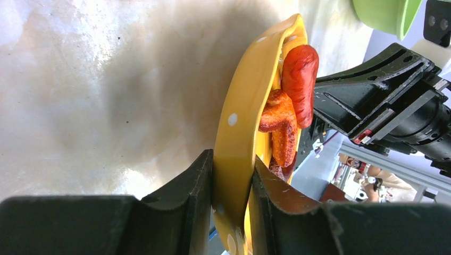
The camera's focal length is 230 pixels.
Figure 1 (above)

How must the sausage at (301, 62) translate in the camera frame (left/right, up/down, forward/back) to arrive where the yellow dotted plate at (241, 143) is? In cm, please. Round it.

left: 4 centimetres; down: 5 centimetres; back: 5 centimetres

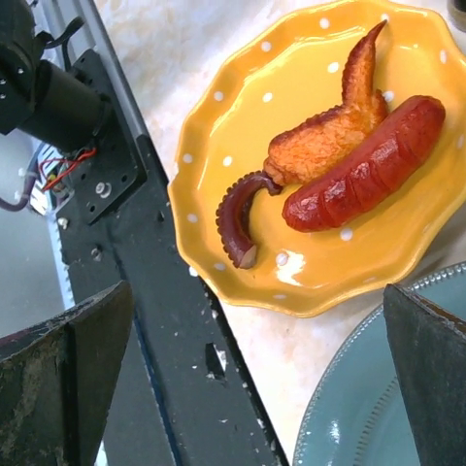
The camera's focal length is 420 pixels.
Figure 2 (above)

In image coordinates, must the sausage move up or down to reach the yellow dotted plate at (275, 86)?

up

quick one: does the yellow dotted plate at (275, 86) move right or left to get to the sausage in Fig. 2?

right

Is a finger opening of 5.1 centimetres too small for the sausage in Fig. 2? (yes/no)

no

